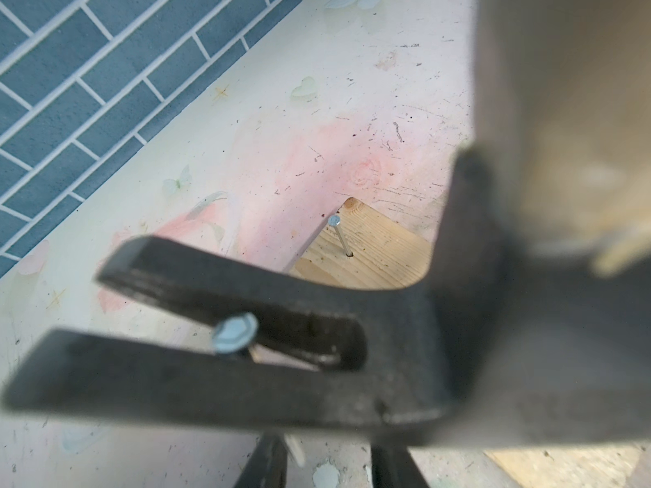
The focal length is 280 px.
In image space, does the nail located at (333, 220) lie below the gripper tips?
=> No.
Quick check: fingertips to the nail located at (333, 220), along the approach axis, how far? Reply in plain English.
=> Ignoring sideways offset, the nail located at (333, 220) is ahead of the fingertips along the tool axis by 13.2 cm.
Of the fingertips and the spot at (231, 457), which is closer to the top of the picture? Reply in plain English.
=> The fingertips are nearer the top of the picture than the spot at (231, 457).
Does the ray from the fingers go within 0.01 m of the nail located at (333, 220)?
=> No.
